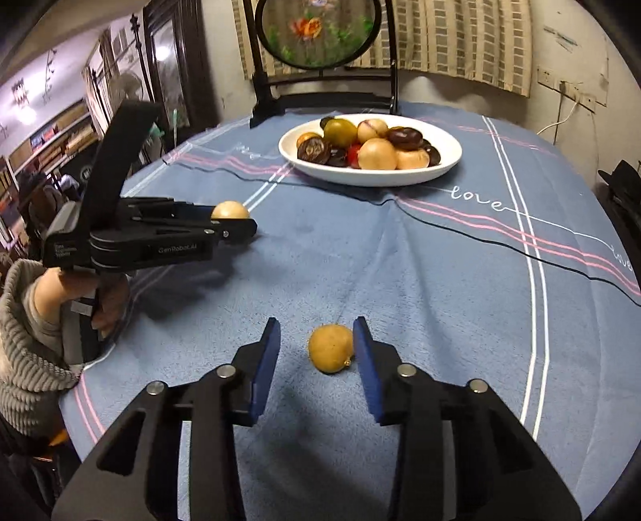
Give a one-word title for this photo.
Grippers

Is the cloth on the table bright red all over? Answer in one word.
No

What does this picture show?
Black grippers are at work over a table with a blue cloth, where small round objects that look like fruit lie loose and on a white plate.

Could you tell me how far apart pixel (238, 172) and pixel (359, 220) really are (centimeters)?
20.6 cm

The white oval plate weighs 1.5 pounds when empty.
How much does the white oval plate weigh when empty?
The empty plate weighs 1.5 pounds.

